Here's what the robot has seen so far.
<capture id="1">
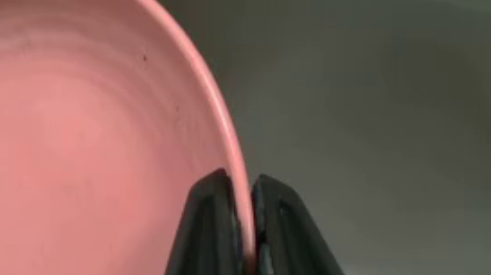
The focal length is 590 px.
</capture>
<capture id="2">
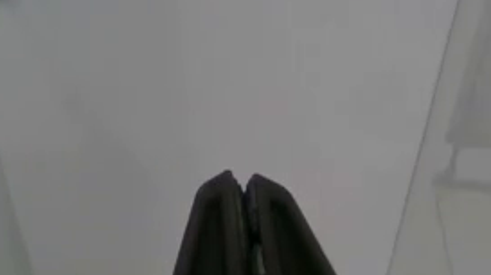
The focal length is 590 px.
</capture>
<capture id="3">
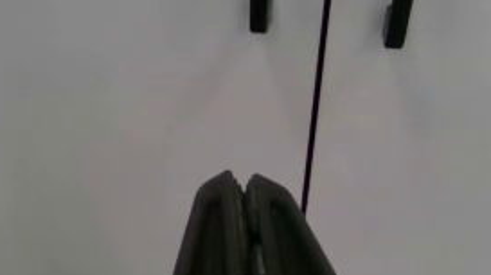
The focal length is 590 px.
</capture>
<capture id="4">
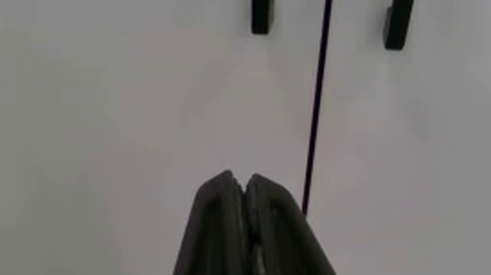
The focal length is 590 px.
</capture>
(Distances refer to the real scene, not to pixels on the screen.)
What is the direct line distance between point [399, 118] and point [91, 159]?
approx. 23.6 centimeters

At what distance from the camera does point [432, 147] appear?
approx. 40.9 centimeters

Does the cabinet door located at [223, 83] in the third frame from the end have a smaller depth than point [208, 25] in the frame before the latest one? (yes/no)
no

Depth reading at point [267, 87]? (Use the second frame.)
approx. 50.9 centimeters

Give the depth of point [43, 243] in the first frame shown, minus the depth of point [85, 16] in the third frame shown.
-24.3 centimeters

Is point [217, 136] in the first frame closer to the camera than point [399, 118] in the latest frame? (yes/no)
yes

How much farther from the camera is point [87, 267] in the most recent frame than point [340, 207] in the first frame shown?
10.7 centimeters

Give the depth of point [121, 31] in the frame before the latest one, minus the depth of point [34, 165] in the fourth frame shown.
-7.7 centimeters

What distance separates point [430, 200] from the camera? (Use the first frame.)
approx. 43.2 centimeters

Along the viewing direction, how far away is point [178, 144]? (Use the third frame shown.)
approx. 44.0 centimeters

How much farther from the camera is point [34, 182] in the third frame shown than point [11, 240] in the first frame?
32.5 centimeters

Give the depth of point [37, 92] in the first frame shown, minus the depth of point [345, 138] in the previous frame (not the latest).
-25.3 centimeters

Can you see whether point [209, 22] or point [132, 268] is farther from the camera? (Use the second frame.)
point [132, 268]

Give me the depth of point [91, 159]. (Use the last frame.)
approx. 46.1 centimeters

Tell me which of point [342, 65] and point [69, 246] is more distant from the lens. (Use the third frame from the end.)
point [69, 246]

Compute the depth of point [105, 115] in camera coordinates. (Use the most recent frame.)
approx. 43.7 centimeters

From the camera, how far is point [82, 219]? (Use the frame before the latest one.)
approx. 49.8 centimeters

